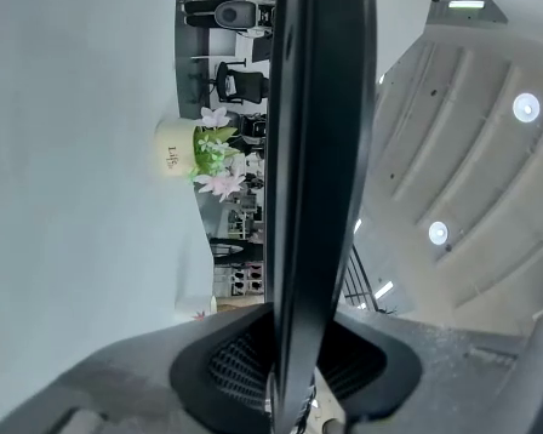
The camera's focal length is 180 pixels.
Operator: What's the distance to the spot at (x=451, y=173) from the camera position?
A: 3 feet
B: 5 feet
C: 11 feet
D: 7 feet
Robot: C: 11 feet
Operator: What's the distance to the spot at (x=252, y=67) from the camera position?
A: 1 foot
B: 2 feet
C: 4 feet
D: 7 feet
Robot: D: 7 feet
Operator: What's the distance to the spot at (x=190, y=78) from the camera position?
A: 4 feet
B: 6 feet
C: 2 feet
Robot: B: 6 feet
